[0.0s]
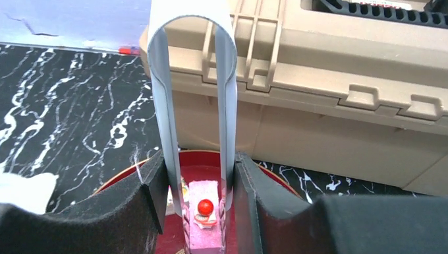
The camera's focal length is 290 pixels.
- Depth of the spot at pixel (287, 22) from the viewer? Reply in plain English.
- Maybe 234 mm.
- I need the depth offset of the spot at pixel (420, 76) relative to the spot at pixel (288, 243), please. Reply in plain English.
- That's about 179 mm.
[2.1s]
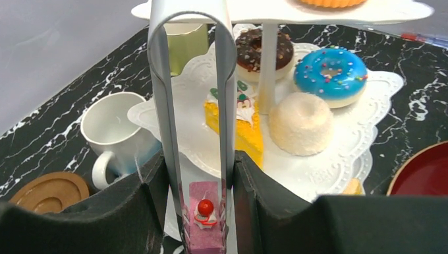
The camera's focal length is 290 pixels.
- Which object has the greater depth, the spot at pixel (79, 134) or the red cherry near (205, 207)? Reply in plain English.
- Farther: the spot at pixel (79, 134)
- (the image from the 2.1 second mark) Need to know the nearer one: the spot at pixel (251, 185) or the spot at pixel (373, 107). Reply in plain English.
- the spot at pixel (251, 185)
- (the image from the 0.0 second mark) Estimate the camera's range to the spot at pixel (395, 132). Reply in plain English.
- About 289 mm.
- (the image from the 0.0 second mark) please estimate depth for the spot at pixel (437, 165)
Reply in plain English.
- The camera is 320 mm from the spot at pixel (437, 165).
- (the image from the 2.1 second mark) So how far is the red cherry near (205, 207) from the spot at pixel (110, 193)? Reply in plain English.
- 51 mm
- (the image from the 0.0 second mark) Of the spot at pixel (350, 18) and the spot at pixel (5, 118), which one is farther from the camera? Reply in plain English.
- The spot at pixel (5, 118) sits farther back.
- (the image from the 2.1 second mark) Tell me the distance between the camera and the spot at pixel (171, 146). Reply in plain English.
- 105 mm from the camera.
